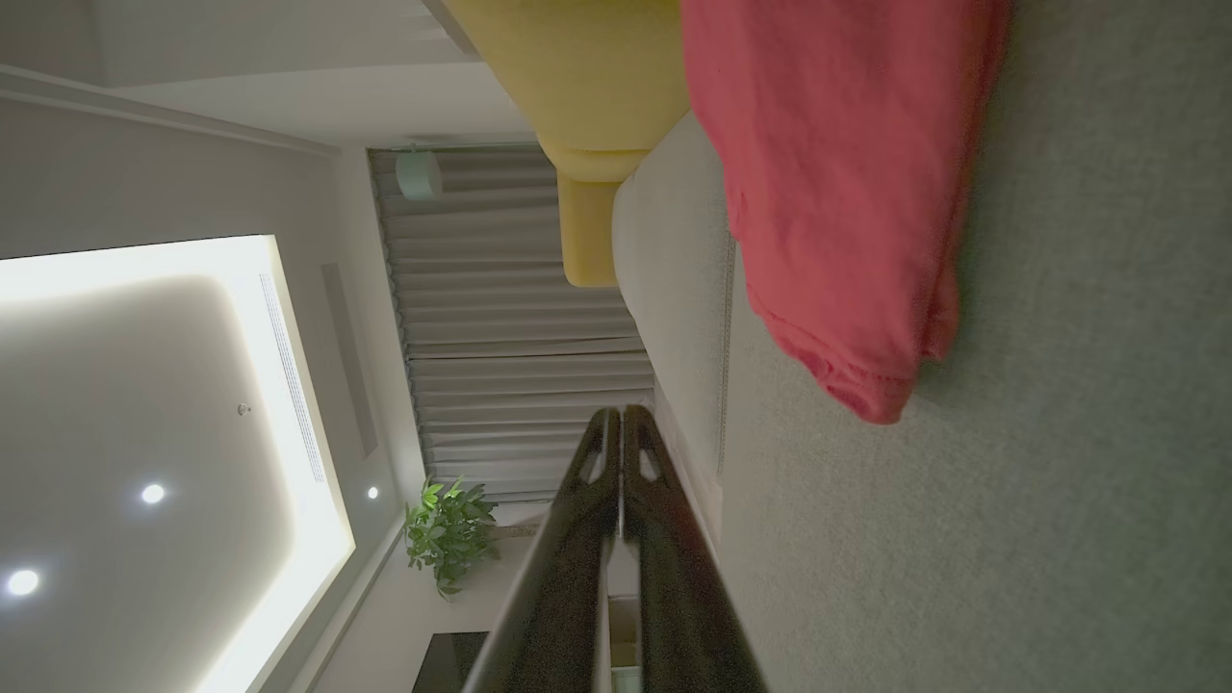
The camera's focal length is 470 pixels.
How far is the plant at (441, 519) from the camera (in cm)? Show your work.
True span ≈ 64.5 cm
Edges: (421, 495), (477, 561)
Span in pixels = √((477 - 421)² + (561 - 495)²) = 87 px
Depth = focal length × true span / span in pixels = 470 × 64.5 / 87 = 348.4 cm
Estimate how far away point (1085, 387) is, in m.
0.110
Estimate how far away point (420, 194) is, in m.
3.037
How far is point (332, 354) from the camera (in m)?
3.356
